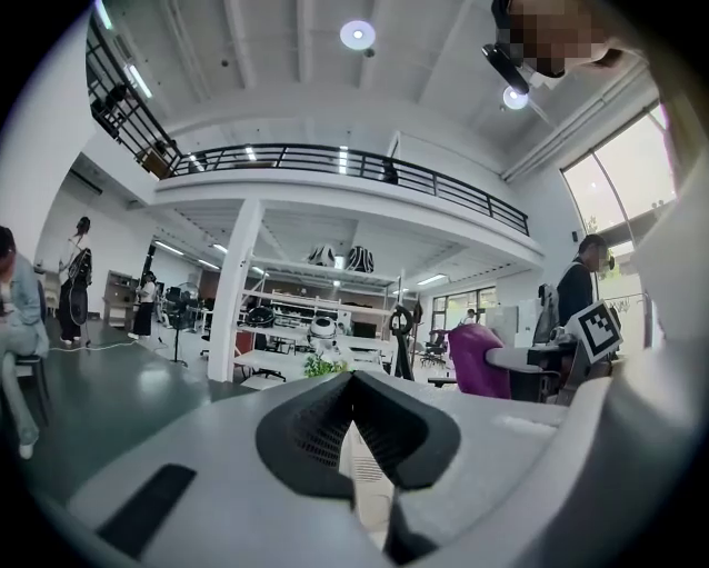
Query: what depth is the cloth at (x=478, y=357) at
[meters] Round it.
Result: 0.20 m
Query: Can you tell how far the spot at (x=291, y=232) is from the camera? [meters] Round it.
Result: 3.36 m
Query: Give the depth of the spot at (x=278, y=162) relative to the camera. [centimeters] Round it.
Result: 222 cm
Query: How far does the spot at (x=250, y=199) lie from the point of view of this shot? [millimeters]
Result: 1872 mm
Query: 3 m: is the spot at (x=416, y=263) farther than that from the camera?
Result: yep
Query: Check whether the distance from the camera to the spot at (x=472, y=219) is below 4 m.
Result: yep
